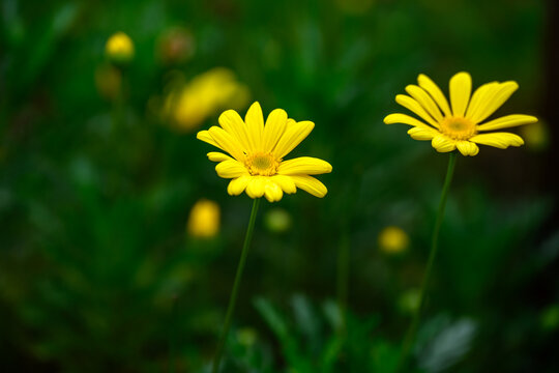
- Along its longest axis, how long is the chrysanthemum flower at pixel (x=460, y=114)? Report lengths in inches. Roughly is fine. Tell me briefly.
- Tip to tip, the chrysanthemum flower at pixel (x=460, y=114) measures about 2 inches.
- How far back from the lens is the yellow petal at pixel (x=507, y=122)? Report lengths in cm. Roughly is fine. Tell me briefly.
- In camera coordinates, the yellow petal at pixel (x=507, y=122) has a depth of 29 centimeters.
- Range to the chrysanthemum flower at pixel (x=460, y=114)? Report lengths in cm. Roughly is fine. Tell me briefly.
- The camera is separated from the chrysanthemum flower at pixel (x=460, y=114) by 30 centimeters.
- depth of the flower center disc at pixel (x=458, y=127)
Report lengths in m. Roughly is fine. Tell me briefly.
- The flower center disc at pixel (x=458, y=127) appears at a camera distance of 0.30 meters.
